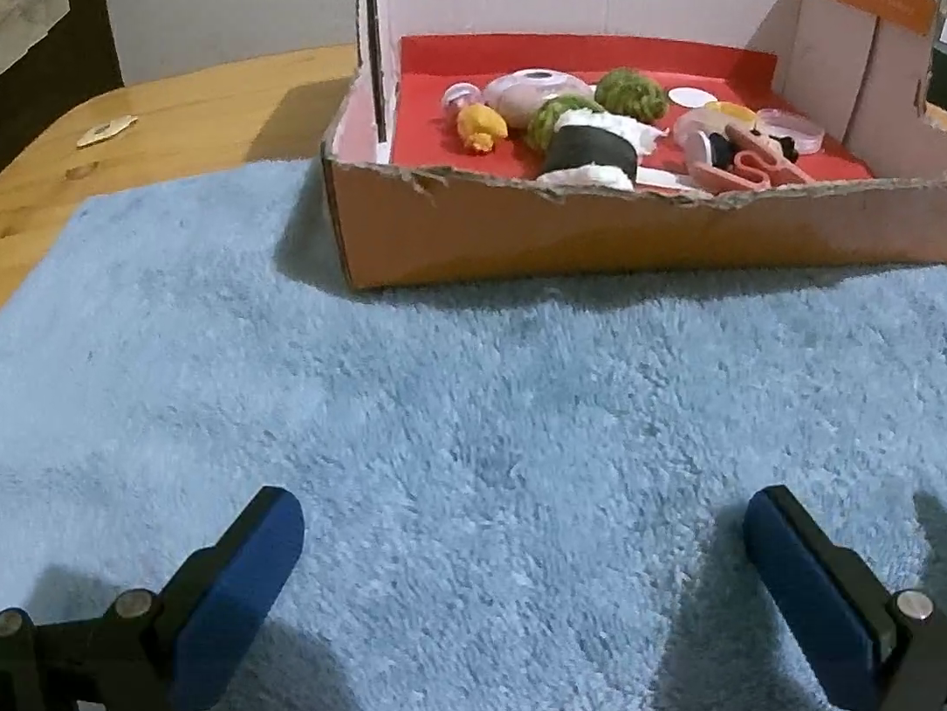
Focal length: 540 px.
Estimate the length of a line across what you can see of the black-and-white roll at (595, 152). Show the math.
Physical size ≈ 3.4 cm
Edge pixels: (549, 143), (638, 162)
Size in the image = sqrt((638 - 549)^2 + (162 - 143)^2) = 91 px
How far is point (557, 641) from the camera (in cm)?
9.6
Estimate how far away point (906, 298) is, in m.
0.18
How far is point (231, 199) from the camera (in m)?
0.20
